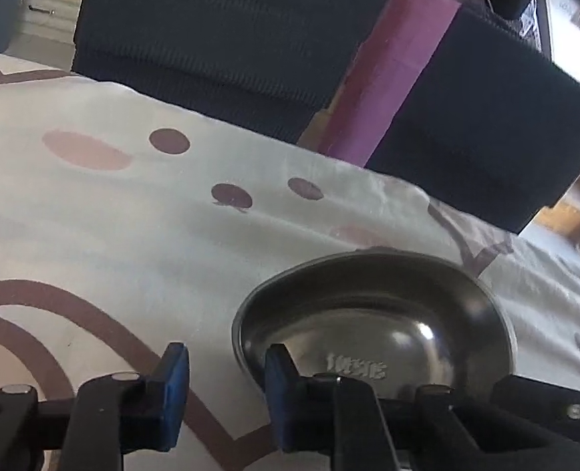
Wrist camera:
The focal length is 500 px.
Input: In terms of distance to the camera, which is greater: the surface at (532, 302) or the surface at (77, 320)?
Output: The surface at (532, 302), it's more distant.
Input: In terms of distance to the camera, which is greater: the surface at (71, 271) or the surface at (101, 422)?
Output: The surface at (71, 271), it's more distant.
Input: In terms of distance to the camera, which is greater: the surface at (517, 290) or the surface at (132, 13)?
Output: The surface at (132, 13), it's more distant.
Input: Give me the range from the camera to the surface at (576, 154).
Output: About 795 millimetres.
